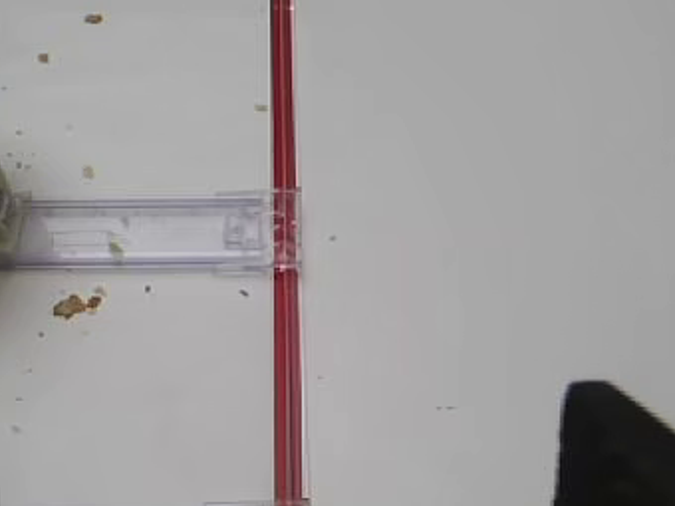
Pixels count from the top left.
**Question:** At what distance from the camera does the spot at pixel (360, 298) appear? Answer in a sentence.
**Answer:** The depth is 38.9cm.

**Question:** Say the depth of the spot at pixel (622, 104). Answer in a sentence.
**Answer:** I'd say 45.0cm.

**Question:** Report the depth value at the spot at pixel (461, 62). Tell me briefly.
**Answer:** Around 45.9cm.

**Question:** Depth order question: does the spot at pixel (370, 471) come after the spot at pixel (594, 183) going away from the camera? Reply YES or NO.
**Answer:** NO.

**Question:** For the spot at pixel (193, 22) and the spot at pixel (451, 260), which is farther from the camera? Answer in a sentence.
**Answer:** The spot at pixel (193, 22) is the farther one.

